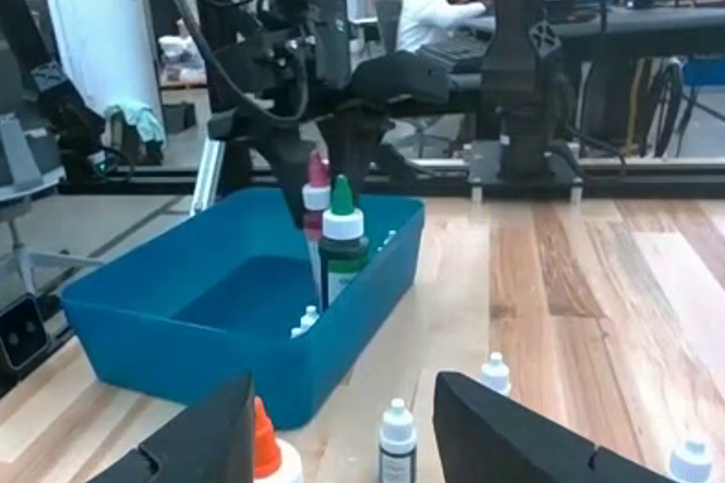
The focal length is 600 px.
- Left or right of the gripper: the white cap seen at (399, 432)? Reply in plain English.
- Right!
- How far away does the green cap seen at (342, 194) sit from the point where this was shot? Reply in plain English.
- Approximately 39.9 centimeters.
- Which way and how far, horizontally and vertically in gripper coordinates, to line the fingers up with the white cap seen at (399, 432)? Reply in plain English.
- Move 4.6 centimeters right and 11.5 centimeters down.
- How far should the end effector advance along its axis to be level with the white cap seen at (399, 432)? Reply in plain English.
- 15.8 centimeters or so.
